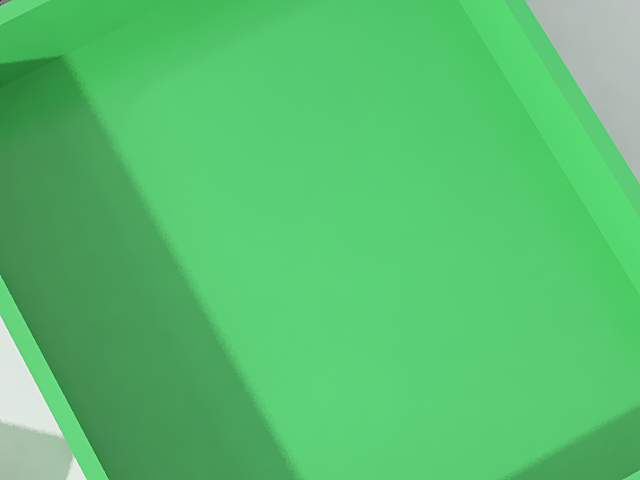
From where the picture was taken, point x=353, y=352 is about 72 centimetres away.
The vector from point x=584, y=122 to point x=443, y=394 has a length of 10 centimetres.
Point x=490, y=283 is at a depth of 73 centimetres.
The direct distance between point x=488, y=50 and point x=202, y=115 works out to 10 centimetres.
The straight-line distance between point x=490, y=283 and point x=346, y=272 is 5 centimetres.
